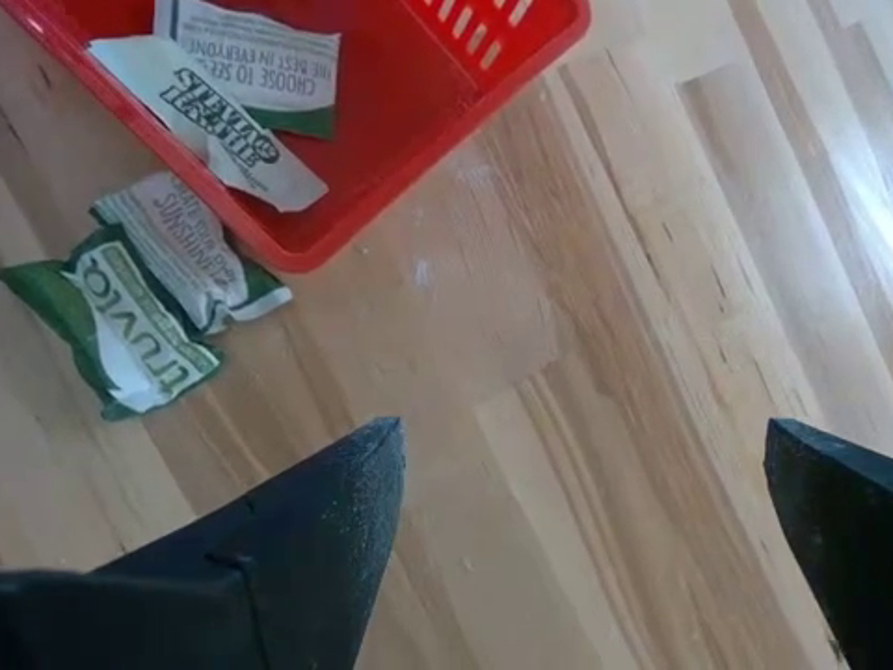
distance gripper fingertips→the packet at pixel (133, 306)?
14.1 cm.
